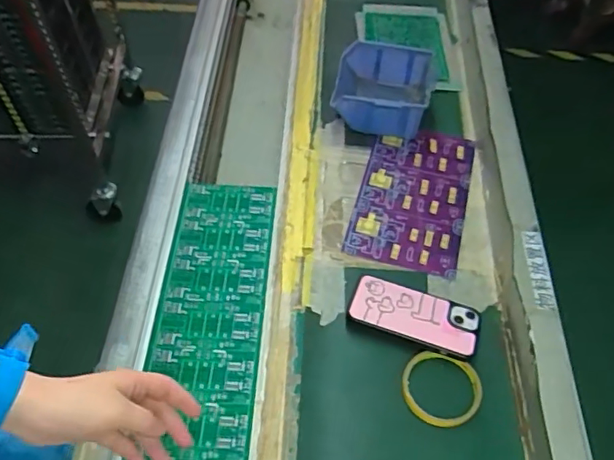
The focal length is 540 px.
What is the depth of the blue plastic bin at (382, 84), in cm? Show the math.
Opposite edges: (335, 80), (430, 100)
Actual span across the line of sight ~ 14.0 cm
Span in the image = sqrt((430 - 335)**2 + (100 - 80)**2) = 97 px
Distance = focal length * actual span / span in the image = 540 * 14.0 / 97 = 77.9 cm
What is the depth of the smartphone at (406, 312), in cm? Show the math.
Opposite edges: (353, 294), (477, 337)
Actual span across the line of sight ~ 14.9 cm
Span in the image = sqrt((477 - 353)**2 + (337 - 294)**2) = 131 px
Distance = focal length * actual span / span in the image = 540 * 14.9 / 131 = 61.4 cm
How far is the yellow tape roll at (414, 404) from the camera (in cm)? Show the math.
Opposite edges: (401, 389), (483, 389)
Actual span across the line of sight ~ 8.7 cm
Span in the image = 483 - 401 = 82 px
Distance = focal length * actual span / span in the image = 540 * 8.7 / 82 = 57.3 cm
